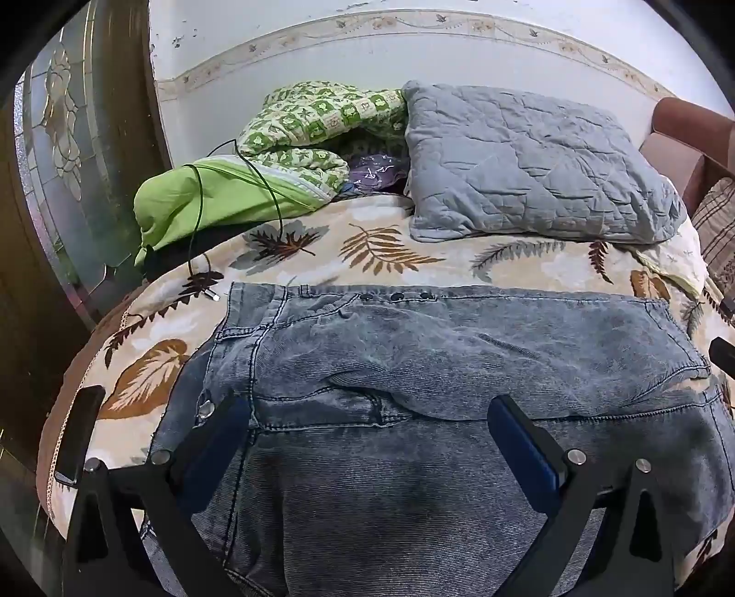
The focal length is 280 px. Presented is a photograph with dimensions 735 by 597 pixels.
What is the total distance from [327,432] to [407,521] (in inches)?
3.16

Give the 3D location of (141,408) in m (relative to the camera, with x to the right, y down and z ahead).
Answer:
(-0.238, 0.097, 0.216)

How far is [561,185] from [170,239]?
69.6cm

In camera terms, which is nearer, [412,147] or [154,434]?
[154,434]

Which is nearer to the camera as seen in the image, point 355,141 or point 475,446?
point 475,446

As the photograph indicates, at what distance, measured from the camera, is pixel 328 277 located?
37.1 centimetres

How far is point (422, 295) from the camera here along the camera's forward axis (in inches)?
12.07

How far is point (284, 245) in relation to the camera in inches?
18.13

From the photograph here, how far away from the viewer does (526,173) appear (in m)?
0.375

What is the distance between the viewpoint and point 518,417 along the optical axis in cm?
8.8

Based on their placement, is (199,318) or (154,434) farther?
(199,318)

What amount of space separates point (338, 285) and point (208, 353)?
16.9cm

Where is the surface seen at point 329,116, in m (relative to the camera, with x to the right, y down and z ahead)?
(-0.072, -0.390, 0.446)

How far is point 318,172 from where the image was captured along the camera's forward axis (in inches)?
18.79

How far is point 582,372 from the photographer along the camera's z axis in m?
0.189

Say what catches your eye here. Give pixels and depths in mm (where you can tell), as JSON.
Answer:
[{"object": "grey quilted pillow", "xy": [533, 166], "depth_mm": 371}, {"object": "leaf-patterned blanket", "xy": [390, 248], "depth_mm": 426}, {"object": "door", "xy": [69, 160]}, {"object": "thin black cable", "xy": [201, 197]}]

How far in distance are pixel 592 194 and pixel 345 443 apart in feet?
1.771

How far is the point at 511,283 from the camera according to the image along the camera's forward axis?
342mm
